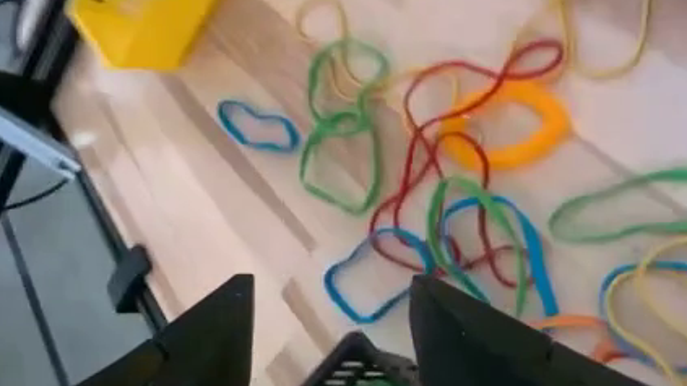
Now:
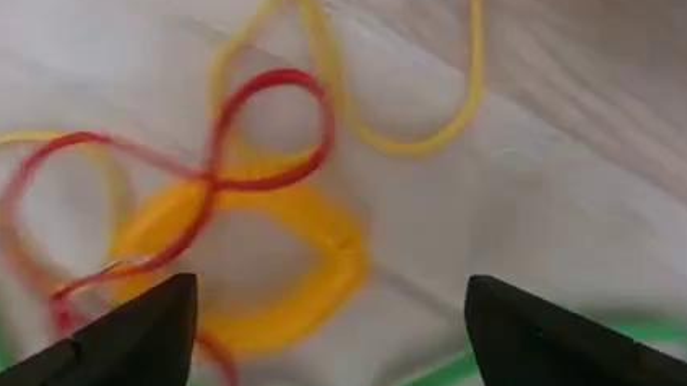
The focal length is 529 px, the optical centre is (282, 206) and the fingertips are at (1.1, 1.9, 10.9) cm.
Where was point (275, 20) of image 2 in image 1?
[546, 19]
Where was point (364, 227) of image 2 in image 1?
[573, 112]
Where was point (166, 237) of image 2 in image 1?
[472, 104]
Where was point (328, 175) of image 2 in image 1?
[561, 88]
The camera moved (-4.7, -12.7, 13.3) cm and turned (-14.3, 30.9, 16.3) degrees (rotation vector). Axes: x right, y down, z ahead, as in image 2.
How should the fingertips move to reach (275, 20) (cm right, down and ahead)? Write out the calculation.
In image 1: (546, 19)
Lens distortion: small
Without the rotation = (546, 19) rotated by (14.3, -30.9, -16.3) degrees = (173, -155)
Shift in y = -155 − 20 = -175 px
Pixels from centre = -155 − 206 = -361 px
Depth = (focal length × move down − pixels from centre × move ahead) / shift = (529 × (-12.7) − (-361) × 13.3) / (-175) = (-6718.3 − (-4801.3)) / (-175) = -1917 / (-175) = 11.0 cm
Right of the camera = (x − centre x) × depth / focal length = (275 − 282) × 11.0 / 529 = -0.1 cm
Down from the camera = (y − centre y) × depth / focal length = (20 − 206) × 11.0 / 529 = -3.9 cm
Offset = (right, down, depth) − fingertips = (-0.1, -3.9, 11.0) − (1.1, 1.9, 10.9) = (-1.2, -5.8, 0.1) cm
Between the fingers? no
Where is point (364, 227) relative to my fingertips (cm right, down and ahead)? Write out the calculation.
In image 1: (573, 112)
Lens distortion: small
Without the rotation = (573, 112) rotated by (14.3, -30.9, -16.3) degrees = (221, -53)
Shift in y = -53 − 227 = -280 px
Pixels from centre = -53 − 206 = -259 px
Depth = (focal length × move down − pixels from centre × move ahead) / shift = (529 × (-12.7) − (-259) × 13.3) / (-280) = (-6718.3 − (-3444.7)) / (-280) = -3273.6 / (-280) = 11.7 cm
Right of the camera = (x − centre x) × depth / focal length = (364 − 282) × 11.7 / 529 = 1.8 cm
Down from the camera = (y − centre y) × depth / focal length = (227 − 206) × 11.7 / 529 = 0.5 cm
Offset = (right, down, depth) − fingertips = (1.8, 0.5, 11.7) − (1.1, 1.9, 10.9) = (0.7, -1.4, 0.8) cm
Between the fingers? maybe
